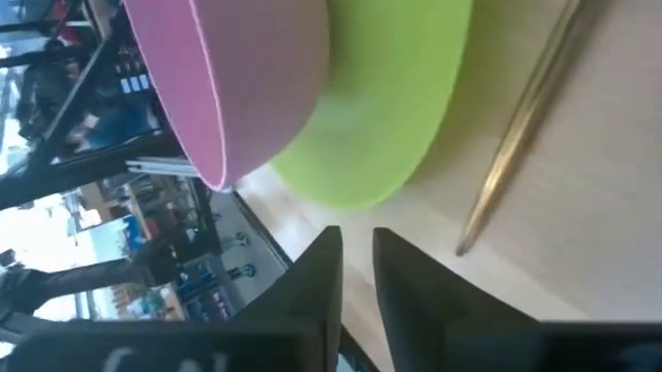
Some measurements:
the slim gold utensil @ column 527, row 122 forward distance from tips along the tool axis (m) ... 0.02
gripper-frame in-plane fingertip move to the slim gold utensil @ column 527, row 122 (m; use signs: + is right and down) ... [+0.05, -0.03]
